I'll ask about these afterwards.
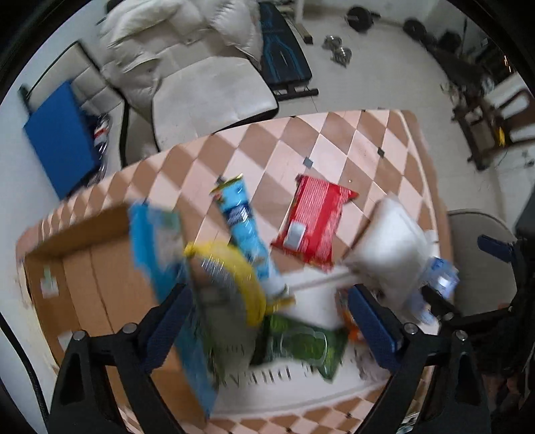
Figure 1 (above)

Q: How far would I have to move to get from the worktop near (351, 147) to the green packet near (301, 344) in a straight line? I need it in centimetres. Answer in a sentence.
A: The segment joining the worktop near (351, 147) and the green packet near (301, 344) has a length of 26.8 cm.
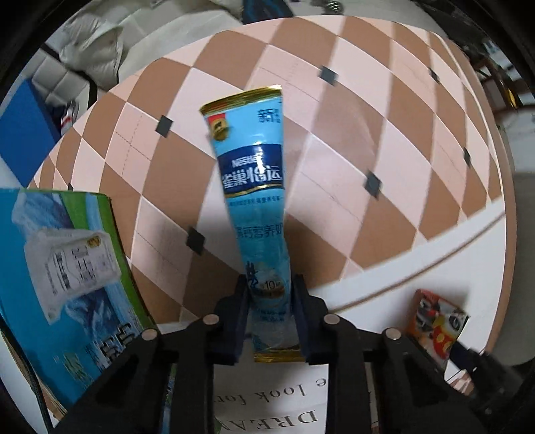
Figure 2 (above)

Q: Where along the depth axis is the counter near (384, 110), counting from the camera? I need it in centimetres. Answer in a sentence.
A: The distance between the lens and the counter near (384, 110) is 10.6 cm.
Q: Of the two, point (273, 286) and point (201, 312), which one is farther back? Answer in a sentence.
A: In this photo, of point (273, 286) and point (201, 312), the more distant one is point (201, 312).
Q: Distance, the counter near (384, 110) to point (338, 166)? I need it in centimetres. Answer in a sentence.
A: In the real scene, the counter near (384, 110) and point (338, 166) are separated by 5.8 cm, point to point.
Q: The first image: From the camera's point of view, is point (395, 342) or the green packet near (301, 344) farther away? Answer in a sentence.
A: Measured from the camera, the farther of the green packet near (301, 344) and point (395, 342) is the green packet near (301, 344).
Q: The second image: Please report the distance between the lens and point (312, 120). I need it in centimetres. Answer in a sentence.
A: From where the picture was taken, point (312, 120) is about 11.0 cm away.
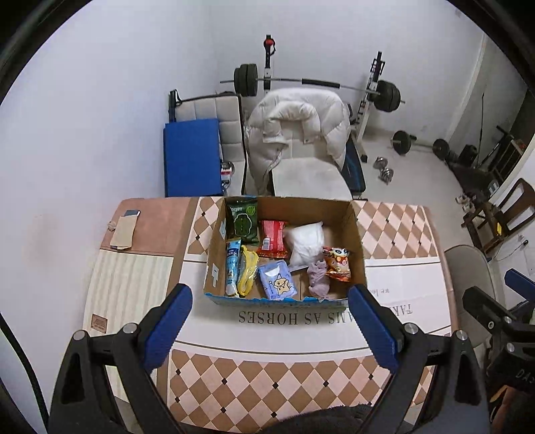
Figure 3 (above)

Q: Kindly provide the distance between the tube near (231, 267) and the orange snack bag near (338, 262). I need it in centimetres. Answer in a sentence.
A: The tube near (231, 267) and the orange snack bag near (338, 262) are 24.3 cm apart.
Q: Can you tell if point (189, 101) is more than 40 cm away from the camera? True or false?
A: True
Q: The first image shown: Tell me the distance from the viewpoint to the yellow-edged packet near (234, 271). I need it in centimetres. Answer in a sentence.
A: The camera sees the yellow-edged packet near (234, 271) at a depth of 21.6 cm.
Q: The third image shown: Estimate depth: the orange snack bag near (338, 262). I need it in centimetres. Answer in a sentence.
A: Relative to the camera, the orange snack bag near (338, 262) sits at a depth of 42.0 cm.
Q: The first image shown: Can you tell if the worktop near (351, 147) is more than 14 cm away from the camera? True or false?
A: True
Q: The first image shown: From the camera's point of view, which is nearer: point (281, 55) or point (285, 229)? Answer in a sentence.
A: Of point (281, 55) and point (285, 229), nearest the camera position is point (285, 229).
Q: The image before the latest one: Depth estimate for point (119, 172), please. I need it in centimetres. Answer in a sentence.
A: Point (119, 172) lies at roughly 11.6 cm from the camera.
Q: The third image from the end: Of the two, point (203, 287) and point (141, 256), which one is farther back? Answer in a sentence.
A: Seen from the camera, of point (203, 287) and point (141, 256) the further one is point (203, 287).
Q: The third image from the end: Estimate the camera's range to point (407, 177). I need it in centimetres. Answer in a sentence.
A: Point (407, 177) has a depth from the camera of 25.4 cm.
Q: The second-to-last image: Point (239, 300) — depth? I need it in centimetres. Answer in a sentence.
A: Relative to the camera, point (239, 300) sits at a depth of 9.4 cm.
